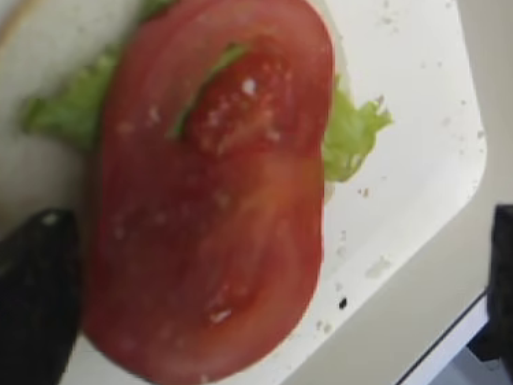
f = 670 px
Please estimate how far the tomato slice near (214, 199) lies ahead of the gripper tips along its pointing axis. Close to 2cm.
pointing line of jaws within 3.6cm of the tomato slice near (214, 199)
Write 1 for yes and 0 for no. 1
